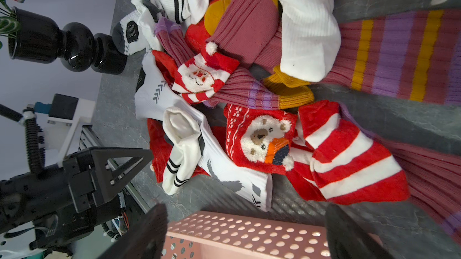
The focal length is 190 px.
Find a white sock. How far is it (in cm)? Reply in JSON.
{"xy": [311, 39], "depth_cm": 19.8}
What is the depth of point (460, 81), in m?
0.161
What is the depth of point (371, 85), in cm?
19.5
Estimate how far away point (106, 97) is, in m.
0.534
